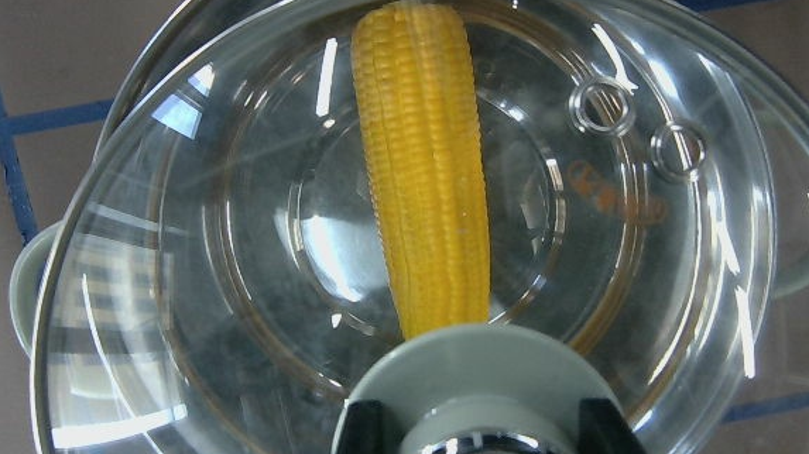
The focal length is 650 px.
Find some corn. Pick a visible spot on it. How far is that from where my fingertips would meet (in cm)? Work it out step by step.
Where the fingertips would meet: at (480, 435), depth: about 16.0 cm
Corn: at (414, 81), depth: about 25.1 cm
Forward = object depth - fingertip depth = 25.1 - 16.0 = 9.1 cm
Right of the fingertips: about -1.9 cm
Down from the fingertips: about -10.2 cm
Straight-line distance = sqrt(forward^2 + right^2 + down^2) = sqrt(9.1^2 + (-1.9)^2 + (-10.2)^2) = 13.8 cm
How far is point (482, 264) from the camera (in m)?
0.276
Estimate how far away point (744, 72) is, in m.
0.179
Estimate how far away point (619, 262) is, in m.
0.281
